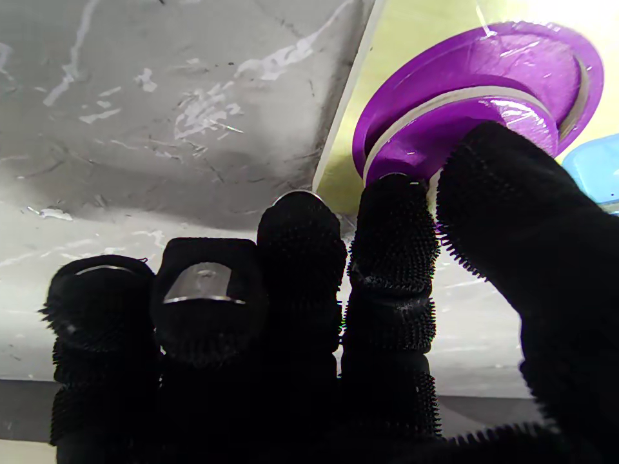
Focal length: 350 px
(1) Say the depth of the surface at (220, 155). Use a full sentence.
Solution: The z-distance from the camera to the surface at (220, 155) is 9 cm.
(2) Give the 3D distance separating the surface at (380, 174) and the surface at (11, 40). Use a full sentence.
Solution: In the real scene, the surface at (380, 174) and the surface at (11, 40) are separated by 8 cm, point to point.
(3) Depth check: is the surface at (420, 64) in front of the surface at (187, 153) from the camera's point of view?
Solution: Yes
(4) How far away from the viewer does the surface at (11, 40) sit? Use a full sentence.
Solution: The camera is separated from the surface at (11, 40) by 6 cm.
(5) Is the surface at (380, 174) at a shallower depth than the surface at (191, 35)?
Solution: No
(6) Need depth of the surface at (504, 342) from the camera. Use a full sentence.
Solution: The distance between the lens and the surface at (504, 342) is 25 cm.
